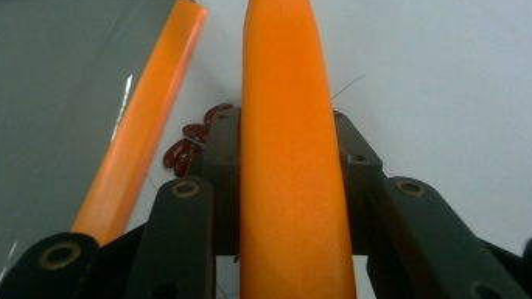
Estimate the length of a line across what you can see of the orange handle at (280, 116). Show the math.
Actual size: about 2.2 cm
Edge pixels: (241, 116), (332, 116)
Size in pixels = 332 - 241 = 91 px
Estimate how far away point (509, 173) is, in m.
0.155
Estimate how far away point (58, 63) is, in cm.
16.1
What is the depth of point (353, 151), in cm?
8.2
